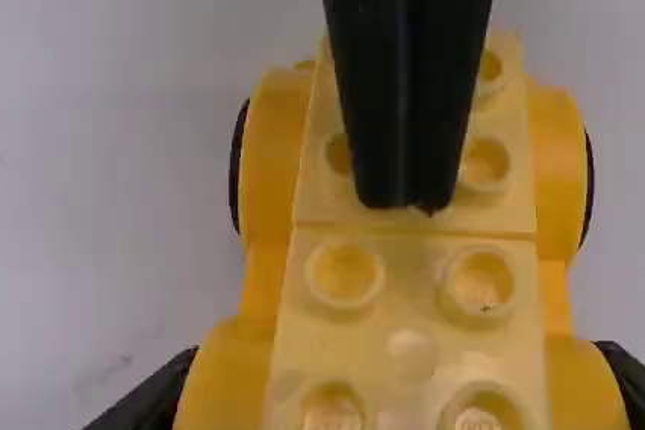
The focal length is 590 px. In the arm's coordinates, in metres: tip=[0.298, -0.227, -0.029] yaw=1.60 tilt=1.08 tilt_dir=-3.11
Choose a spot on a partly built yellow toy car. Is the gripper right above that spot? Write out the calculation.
Partly built yellow toy car: pixel (406, 324)
Going straight down, the gripper lands at: (399, 377)
Gap right in the picture ≈ 0.002 m
Gap up in the picture ≈ -0.002 m
Picture right, in the arm's axes = (cos(yaw), sin(yaw)) = (cos(1.60), sin(1.60)) = (-0.029, 1.000)
Picture up, in the arm's axes = (-sin(yaw), cos(yaw)) = (-1.000, -0.029)
Move = gap right × picture right + gap up × picture up = 0.002 × (-0.029, 1.000) + (-0.002) × (-1.000, -0.029) = (0.002, 0.002) m
Goal = tip + move = (0.298, -0.227) + (0.002, 0.002) = (0.300, -0.225) m
Length of the move = √(0.002² + 0.002²) = 0.003 m
Lined up (within 0.02 m)? 0.003 < 0.02, so yes
